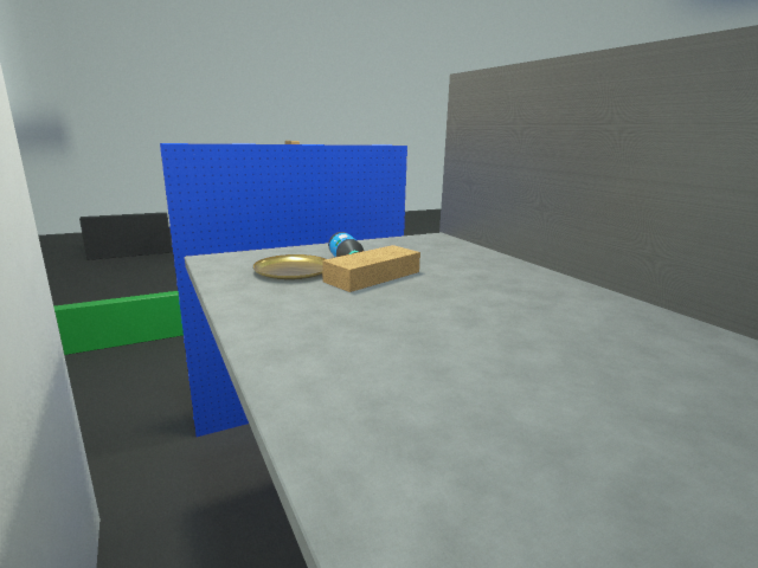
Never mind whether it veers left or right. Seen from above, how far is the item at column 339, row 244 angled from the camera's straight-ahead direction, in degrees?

20 deg.

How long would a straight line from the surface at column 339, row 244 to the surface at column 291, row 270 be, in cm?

13 cm.

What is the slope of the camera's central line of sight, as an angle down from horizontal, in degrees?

18 deg.

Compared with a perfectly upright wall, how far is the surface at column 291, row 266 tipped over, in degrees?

90 deg.

